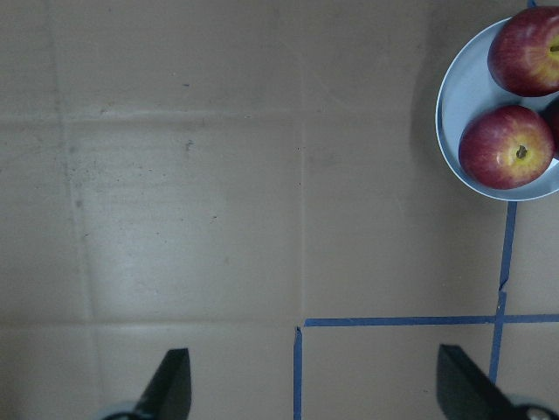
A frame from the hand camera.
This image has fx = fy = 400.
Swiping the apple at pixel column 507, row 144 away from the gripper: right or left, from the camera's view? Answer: right
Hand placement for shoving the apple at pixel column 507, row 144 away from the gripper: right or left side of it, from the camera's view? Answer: left
